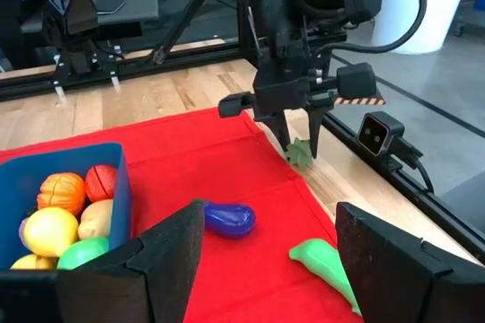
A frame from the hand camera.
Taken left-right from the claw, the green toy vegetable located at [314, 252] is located 5.0 cm to the right.
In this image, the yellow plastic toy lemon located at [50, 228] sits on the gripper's left.
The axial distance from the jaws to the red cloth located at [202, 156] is 28.6 cm.
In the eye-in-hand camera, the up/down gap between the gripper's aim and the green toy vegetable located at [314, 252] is 10.2 cm down.
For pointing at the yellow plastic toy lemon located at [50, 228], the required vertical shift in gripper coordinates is down.
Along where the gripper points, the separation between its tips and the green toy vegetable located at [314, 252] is 11.4 cm.
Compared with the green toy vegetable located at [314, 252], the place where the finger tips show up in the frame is higher.
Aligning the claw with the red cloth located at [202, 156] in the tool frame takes 6.9 cm to the left and 7.1 cm down.
